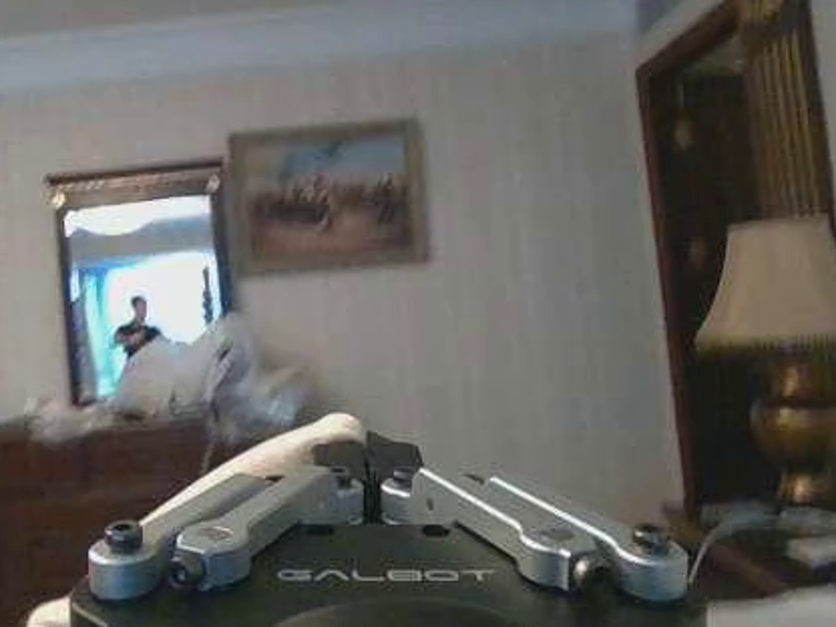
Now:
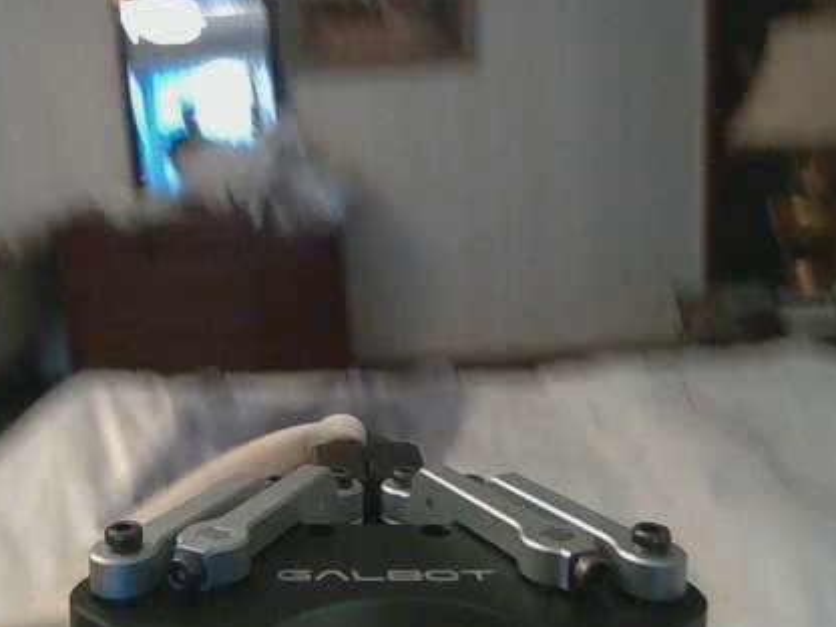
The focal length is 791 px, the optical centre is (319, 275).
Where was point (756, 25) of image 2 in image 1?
[705, 224]
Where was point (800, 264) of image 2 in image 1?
[798, 480]
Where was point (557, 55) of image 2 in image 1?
[510, 252]
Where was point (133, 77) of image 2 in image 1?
[76, 288]
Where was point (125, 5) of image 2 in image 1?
[70, 215]
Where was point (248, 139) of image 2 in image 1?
[189, 339]
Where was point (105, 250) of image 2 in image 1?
[33, 473]
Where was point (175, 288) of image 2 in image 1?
[111, 514]
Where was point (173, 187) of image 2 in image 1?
[113, 400]
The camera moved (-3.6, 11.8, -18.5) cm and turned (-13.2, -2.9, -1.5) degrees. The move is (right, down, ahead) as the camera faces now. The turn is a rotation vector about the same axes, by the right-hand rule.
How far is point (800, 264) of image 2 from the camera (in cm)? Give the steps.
Match in image 1: (798, 480)
Lens distortion: small
Without the rotation = (798, 480) rotated by (13.2, 2.9, 1.5) degrees = (834, 310)
Disparity in y = 310 - 264 = 46 px
Pixels from centre = 310 - 275 = 35 px
Depth = (focal length * move down - pixels from centre * move ahead) / disparity = (791 * 11.8 - 35 * (-18.5)) / 46 = (9333.8 - (-647.5)) / 46 = 9981.3 / 46 = 217.0 cm
